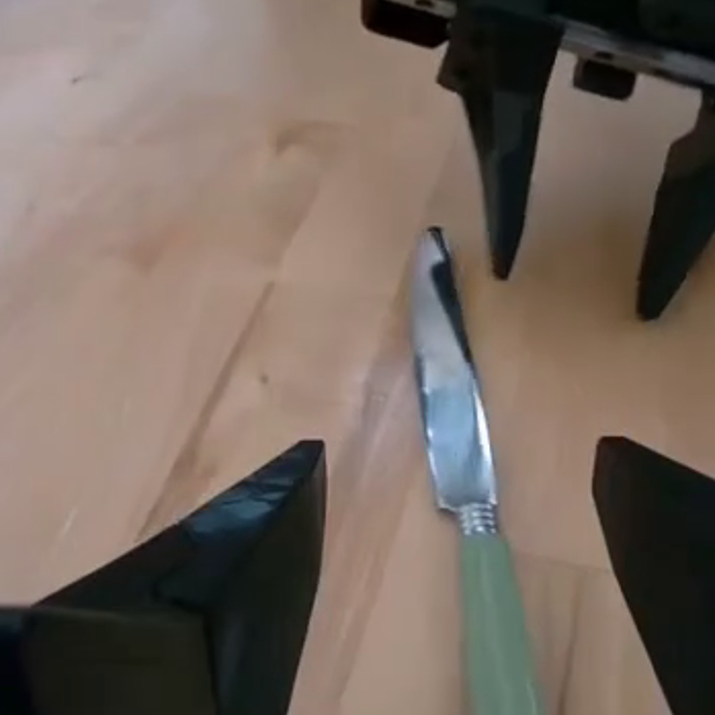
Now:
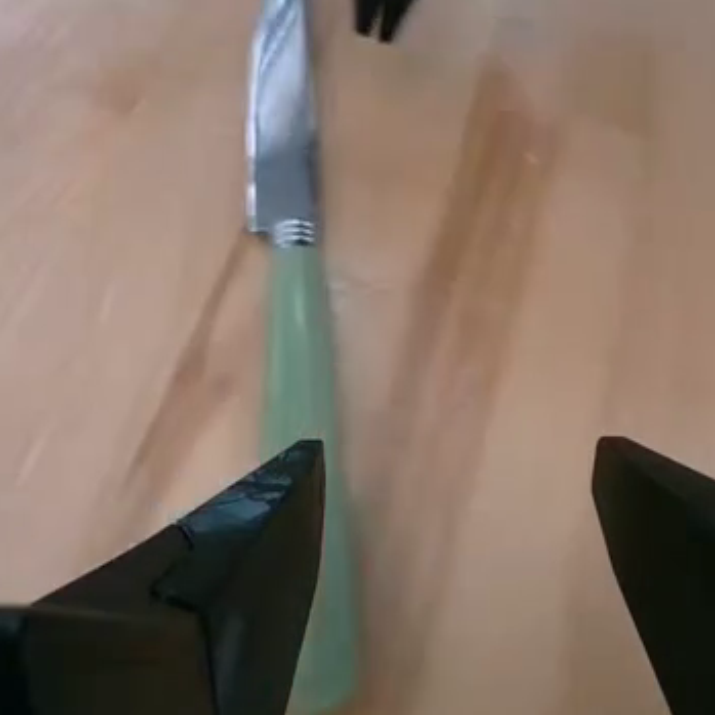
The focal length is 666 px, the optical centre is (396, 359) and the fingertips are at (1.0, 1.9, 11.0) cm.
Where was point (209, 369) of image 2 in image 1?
[200, 461]
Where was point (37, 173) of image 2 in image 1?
[78, 316]
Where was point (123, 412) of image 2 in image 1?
[133, 495]
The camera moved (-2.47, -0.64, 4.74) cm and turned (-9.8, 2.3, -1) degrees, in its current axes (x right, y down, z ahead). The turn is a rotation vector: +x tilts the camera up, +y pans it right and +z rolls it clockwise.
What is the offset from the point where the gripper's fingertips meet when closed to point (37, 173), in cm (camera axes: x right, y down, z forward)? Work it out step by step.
In image 1: (78, 316)
Lens distortion: small, but the parallax is too slight for a reliable depth
Estimated depth ≈ 17.8 cm
Right of the camera = (x − centre x) × depth ÷ focal length = (37 − 396) × 17.8 ÷ 666 = -9.6 cm
Down from the camera = (y − centre y) × depth ÷ focal length = (173 − 359) × 17.8 ÷ 666 = -5.0 cm
Offset = (right, down, depth) − fingertips = (-9.6, -5.0, 17.8) − (1.0, 1.9, 11.0) = (-10.6, -6.9, 6.8) cm
Between the fingers? no
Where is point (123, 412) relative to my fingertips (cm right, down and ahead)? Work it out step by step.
In image 1: (133, 495)
Lens distortion: small
Corrected for the turn = (133, 495) rotated by (9.8, -2.3, 1) degrees = (106, 376)
Disparity in y = 376 − 412 = -36 px
Pixels from centre = 376 − 359 = 17 px
Depth = (focal length × move down − pixels from centre × move ahead) ÷ disparity = (666 × (-0.64) − 17 × 4.74) ÷ (-36) = (-426.24 − 80.58) ÷ (-36) = -506.82 ÷ (-36) = 14.1 cm
Right of the camera = (x − centre x) × depth ÷ focal length = (123 − 396) × 14.1 ÷ 666 = -5.8 cm
Down from the camera = (y − centre y) × depth ÷ focal length = (412 − 359) × 14.1 ÷ 666 = 1.1 cm
Offset = (right, down, depth) − fingertips = (-5.8, 1.1, 14.1) − (1.0, 1.9, 11.0) = (-6.8, -0.8, 3.1) cm
Between the fingers? no
